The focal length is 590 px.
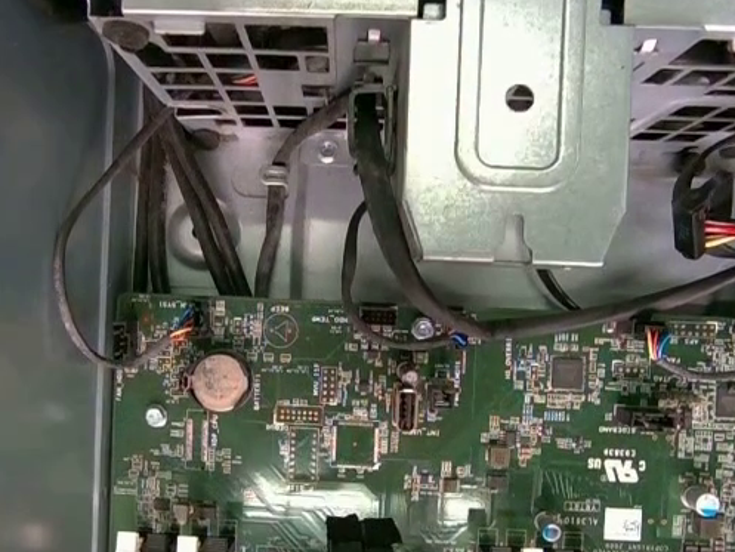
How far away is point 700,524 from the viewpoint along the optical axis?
0.674 ft

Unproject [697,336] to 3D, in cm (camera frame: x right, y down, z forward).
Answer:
(11.6, 2.2, 21.3)

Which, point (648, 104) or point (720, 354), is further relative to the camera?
point (720, 354)

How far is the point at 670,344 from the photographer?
0.213 meters

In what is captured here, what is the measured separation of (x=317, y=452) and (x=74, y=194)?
0.118 metres

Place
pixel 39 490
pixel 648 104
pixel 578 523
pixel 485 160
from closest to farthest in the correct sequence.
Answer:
pixel 485 160, pixel 39 490, pixel 648 104, pixel 578 523

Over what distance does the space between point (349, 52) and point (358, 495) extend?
144 millimetres

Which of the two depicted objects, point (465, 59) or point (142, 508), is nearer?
point (465, 59)

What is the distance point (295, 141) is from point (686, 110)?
0.128m

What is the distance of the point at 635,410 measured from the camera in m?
0.208

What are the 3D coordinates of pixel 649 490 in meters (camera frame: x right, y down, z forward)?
(0.100, 0.076, 0.209)

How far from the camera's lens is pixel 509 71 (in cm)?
13.0

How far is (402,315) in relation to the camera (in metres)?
0.209

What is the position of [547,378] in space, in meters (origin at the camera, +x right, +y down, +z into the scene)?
(0.064, 0.036, 0.210)

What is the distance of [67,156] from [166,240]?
5.7cm

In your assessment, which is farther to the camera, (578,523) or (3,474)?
(578,523)

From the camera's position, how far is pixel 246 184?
22.7cm

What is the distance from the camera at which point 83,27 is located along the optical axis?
7.11 inches

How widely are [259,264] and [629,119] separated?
0.134 m

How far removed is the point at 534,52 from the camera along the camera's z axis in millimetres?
131

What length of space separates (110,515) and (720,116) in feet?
0.805

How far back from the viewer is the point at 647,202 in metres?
0.229

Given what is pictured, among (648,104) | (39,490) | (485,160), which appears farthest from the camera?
(648,104)
